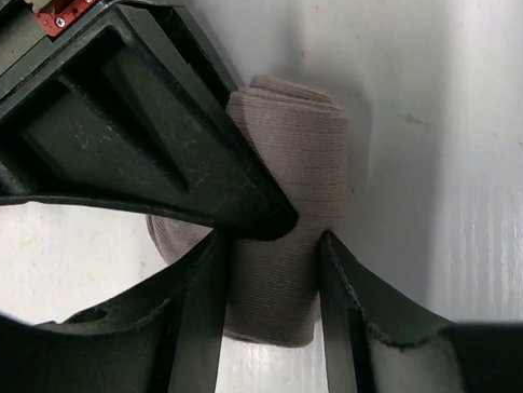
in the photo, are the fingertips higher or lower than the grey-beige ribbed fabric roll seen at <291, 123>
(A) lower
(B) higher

(A) lower

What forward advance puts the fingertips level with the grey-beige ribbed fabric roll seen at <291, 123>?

0.6 inches.

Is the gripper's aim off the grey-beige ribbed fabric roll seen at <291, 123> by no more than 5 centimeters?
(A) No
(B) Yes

(B) Yes

